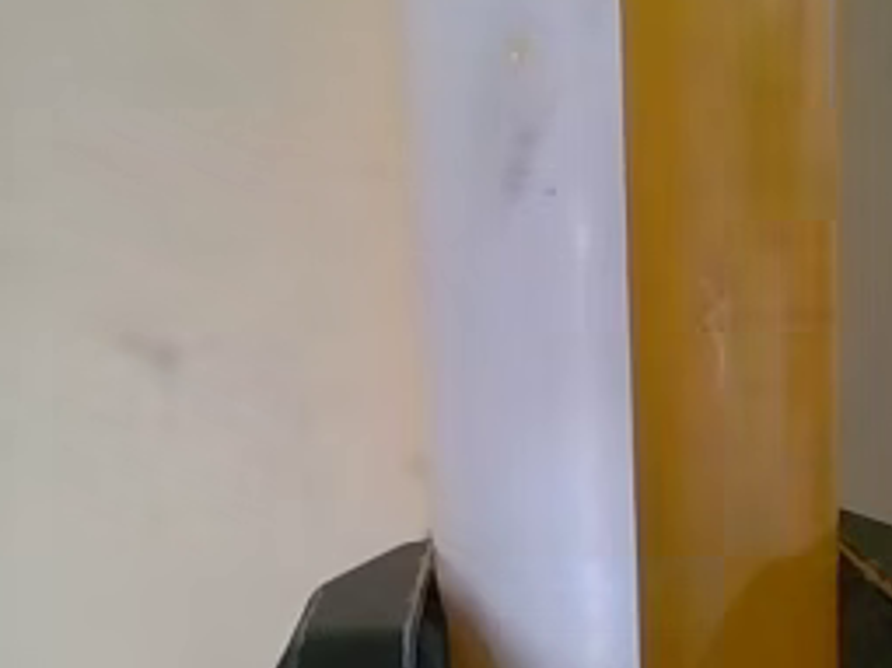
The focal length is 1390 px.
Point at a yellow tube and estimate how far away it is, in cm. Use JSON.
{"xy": [610, 260], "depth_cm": 7.4}
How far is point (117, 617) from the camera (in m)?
0.106
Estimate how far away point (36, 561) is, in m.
0.106
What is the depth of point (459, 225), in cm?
7.8
